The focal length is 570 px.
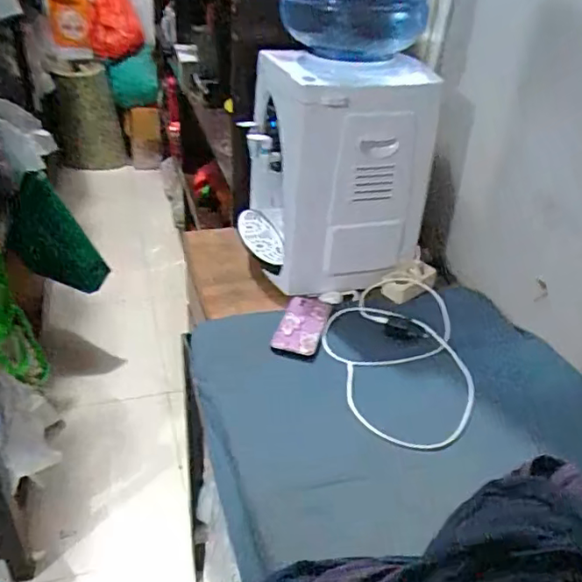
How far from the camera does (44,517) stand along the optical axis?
5.132 ft

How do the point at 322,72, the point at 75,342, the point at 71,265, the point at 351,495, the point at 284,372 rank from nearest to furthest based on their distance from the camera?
the point at 351,495, the point at 284,372, the point at 322,72, the point at 71,265, the point at 75,342

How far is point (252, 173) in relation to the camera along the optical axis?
4.070 feet

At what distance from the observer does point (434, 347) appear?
101.6cm

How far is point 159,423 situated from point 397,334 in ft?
3.614

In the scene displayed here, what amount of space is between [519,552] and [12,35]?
8.024 ft

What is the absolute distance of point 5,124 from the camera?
1601mm

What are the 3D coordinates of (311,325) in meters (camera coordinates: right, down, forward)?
(0.038, 0.064, 1.055)

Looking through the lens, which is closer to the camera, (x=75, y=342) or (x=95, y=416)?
(x=95, y=416)

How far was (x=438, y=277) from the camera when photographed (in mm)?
1166

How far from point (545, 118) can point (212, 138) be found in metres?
1.044

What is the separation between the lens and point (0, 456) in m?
1.259

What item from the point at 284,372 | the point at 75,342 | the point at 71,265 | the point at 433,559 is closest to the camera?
the point at 433,559

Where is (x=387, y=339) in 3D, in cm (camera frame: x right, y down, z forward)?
(17.7, 8.9, 104.9)

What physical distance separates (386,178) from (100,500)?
125.2cm

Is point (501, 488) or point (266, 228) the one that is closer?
point (501, 488)

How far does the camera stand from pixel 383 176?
3.546 feet

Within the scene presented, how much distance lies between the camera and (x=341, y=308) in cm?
111.9

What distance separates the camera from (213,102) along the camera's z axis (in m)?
1.725

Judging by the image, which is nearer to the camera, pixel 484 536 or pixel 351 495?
pixel 484 536

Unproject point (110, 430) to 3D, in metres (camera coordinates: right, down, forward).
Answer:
(-0.605, 0.470, 1.923)

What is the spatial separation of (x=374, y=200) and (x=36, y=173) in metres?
1.097

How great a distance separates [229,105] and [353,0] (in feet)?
2.534
